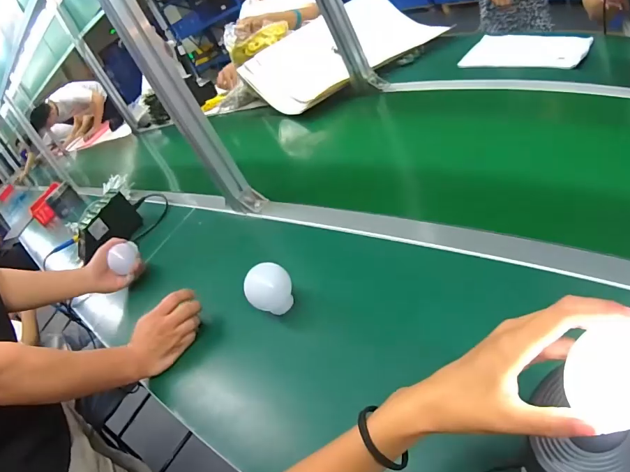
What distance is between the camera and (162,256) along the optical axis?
0.85 meters

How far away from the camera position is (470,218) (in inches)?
48.38

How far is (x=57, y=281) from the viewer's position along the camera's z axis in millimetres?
744

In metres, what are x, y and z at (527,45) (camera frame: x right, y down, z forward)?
(0.489, -0.479, 0.873)

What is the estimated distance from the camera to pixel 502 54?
0.86 meters

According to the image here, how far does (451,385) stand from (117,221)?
0.93 metres

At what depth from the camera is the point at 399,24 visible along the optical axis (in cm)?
115.8

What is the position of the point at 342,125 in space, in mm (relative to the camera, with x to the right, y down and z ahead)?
(70, -310, 1176)

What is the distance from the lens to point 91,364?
0.48m

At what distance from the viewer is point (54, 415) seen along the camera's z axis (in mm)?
641

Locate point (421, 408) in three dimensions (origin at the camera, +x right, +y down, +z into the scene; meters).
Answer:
(0.061, 0.101, 0.232)

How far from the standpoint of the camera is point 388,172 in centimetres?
121.0

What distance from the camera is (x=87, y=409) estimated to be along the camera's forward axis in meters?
0.96
